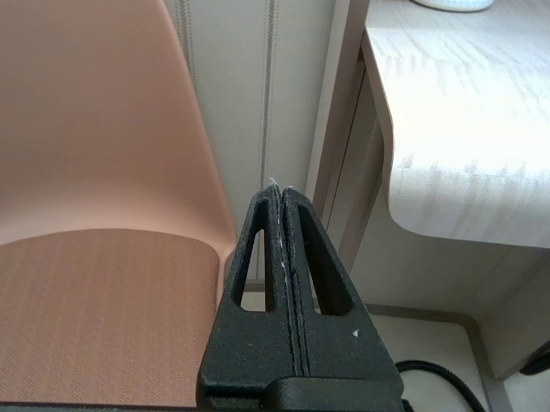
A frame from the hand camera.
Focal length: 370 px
Input: Estimate depth: the surface at 491,63. Answer in a sentence.
Output: Looking through the camera, the surface at 491,63 is about 0.322 m away.
Input: At what distance from the camera does the surface at 425,126 appear? Answer in a sentence.
Output: The surface at 425,126 appears at a camera distance of 0.262 m.
Input: Using depth, how far is the surface at 114,192 from the surface at 425,126? Answer in a sentence.
Output: Measured in 3D, the distance from the surface at 114,192 to the surface at 425,126 is 0.439 m.
Input: How far is the surface at 481,61 from the surface at 491,63? Answer in a sentence.
Output: A straight line from the surface at 481,61 to the surface at 491,63 would be 0.007 m long.
Input: So how far away from us is the surface at 206,20 in this picture? Answer in a sentence.
Output: The surface at 206,20 sits 0.422 m from the camera.
